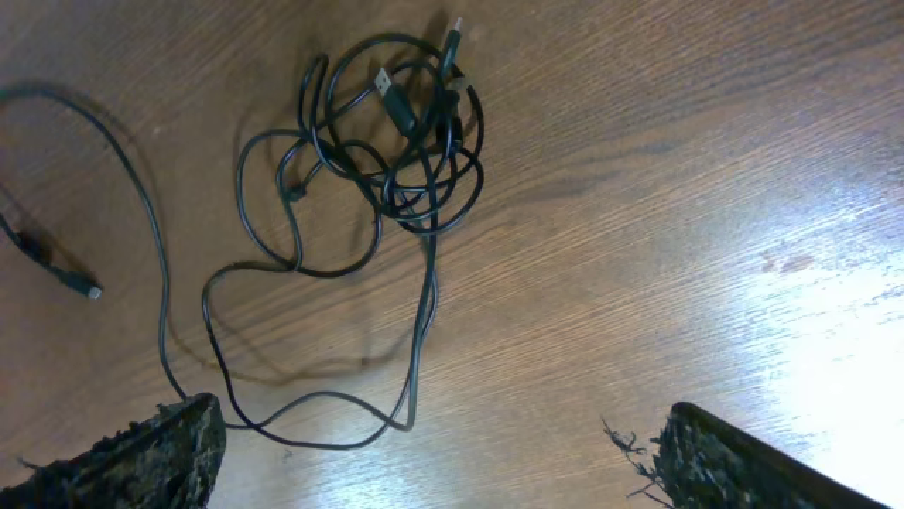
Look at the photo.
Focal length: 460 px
Only counting the approach direction, the small plug at x=397, y=105 is forward of the fingertip plane by 0.208 metres.
For the arm to point straight at the small plug at x=397, y=105, its up/down shift in the gripper's own frame is 0.039 metres up.
I need to move sideways to line up with the small plug at x=397, y=105, and the move is 0.031 metres to the left.
